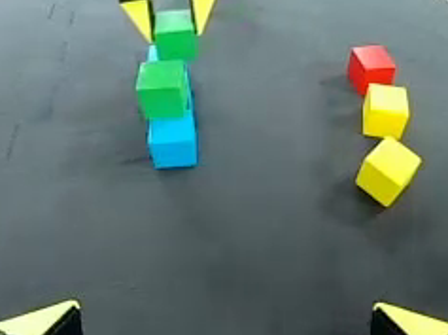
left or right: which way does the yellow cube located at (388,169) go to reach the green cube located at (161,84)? left
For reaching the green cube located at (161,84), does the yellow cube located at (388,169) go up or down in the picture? up
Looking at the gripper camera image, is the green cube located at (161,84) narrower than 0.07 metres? Yes.
